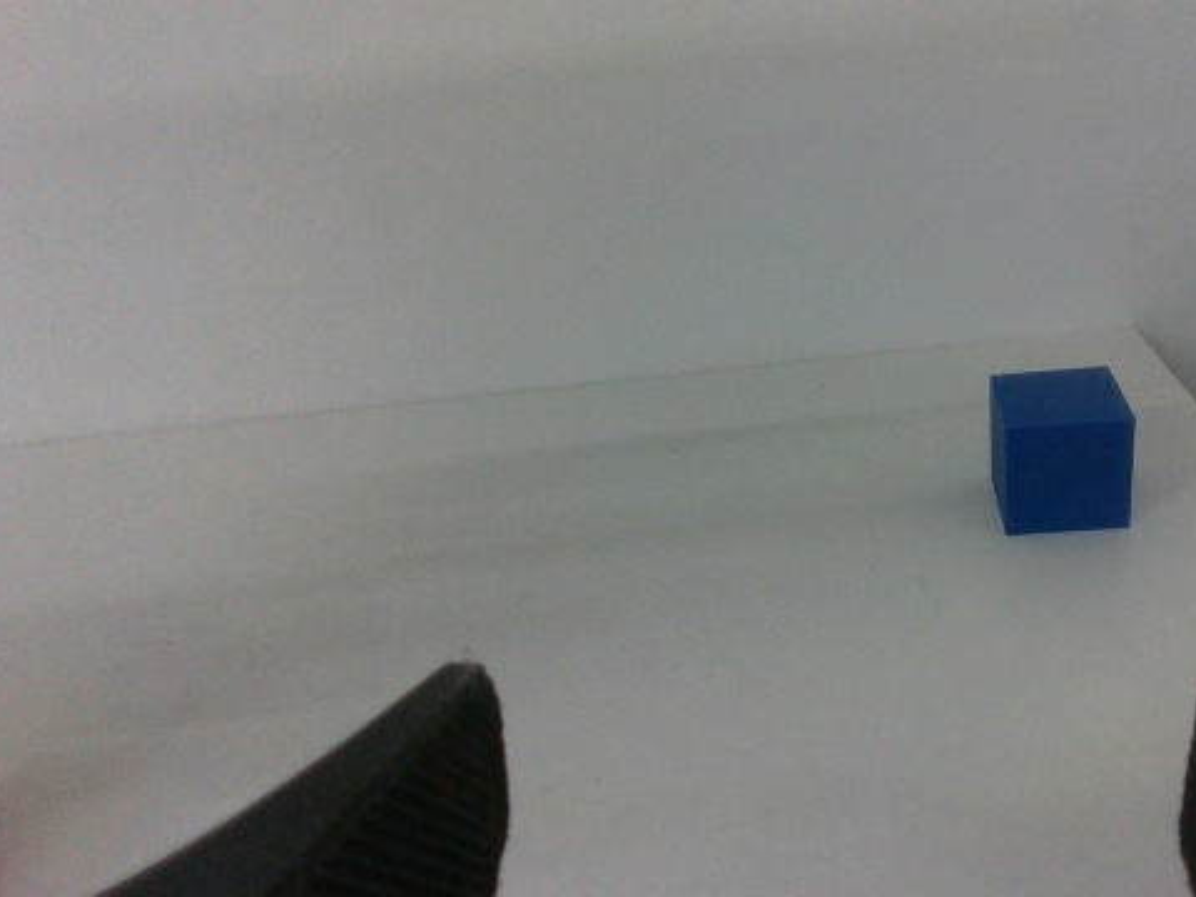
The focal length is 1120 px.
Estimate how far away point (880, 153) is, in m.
0.592
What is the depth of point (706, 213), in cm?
60.3
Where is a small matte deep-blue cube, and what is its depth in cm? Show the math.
Location: (1060, 409)
Edge pixels: (1059, 372), (1068, 528)
Apparent size = √((1068 − 1059)² + (528 − 372)²) = 156 px
Real size ≈ 6.5 cm
Depth = focal length × real size ÷ apparent size = 1120 × 6.5 ÷ 156 = 46.7 cm
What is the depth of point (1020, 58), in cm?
57.2
